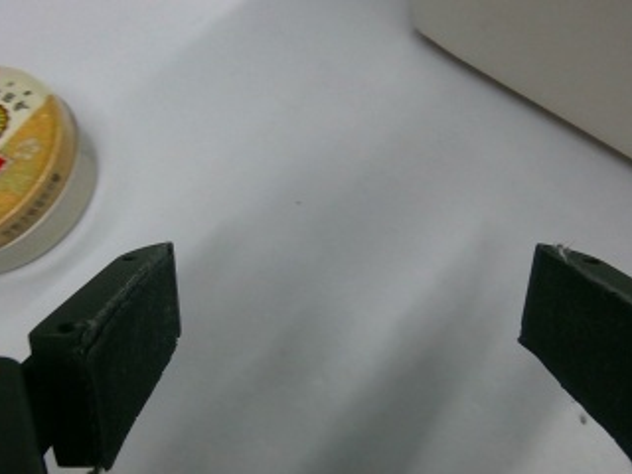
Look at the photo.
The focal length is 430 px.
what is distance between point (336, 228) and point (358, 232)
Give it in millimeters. 7 millimeters
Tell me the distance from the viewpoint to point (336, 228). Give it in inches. 5.7 inches
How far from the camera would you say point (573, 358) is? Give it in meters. 0.083 meters
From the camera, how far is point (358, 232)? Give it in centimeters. 14.5 centimeters
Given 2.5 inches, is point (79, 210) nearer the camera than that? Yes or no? No
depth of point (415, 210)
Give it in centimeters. 14.7 centimeters
